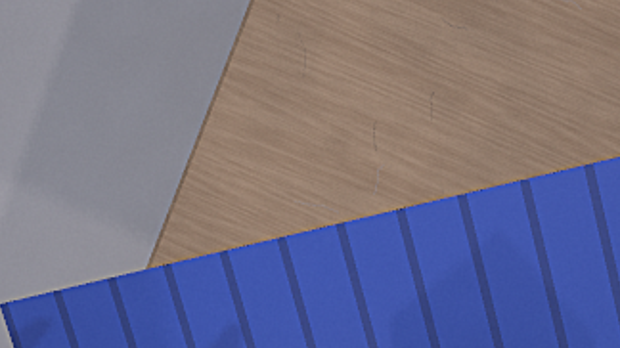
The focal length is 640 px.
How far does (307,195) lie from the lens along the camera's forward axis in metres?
0.260

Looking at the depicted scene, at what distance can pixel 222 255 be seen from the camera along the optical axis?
26.8 centimetres

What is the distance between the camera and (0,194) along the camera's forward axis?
3.192 feet

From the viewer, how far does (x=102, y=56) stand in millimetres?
916

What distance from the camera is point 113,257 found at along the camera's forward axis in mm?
981

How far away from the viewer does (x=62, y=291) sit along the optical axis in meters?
0.277

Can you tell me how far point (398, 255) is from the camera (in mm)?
262

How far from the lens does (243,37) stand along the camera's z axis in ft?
0.814

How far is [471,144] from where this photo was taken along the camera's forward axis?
0.823 ft
